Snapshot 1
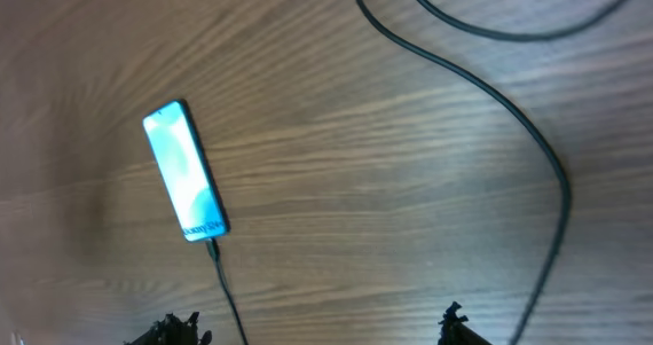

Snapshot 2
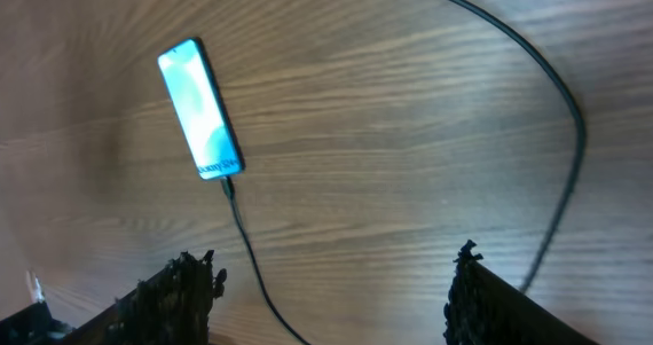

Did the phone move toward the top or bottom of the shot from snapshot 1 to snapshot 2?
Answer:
Top
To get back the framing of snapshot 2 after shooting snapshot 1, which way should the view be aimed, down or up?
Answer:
Down
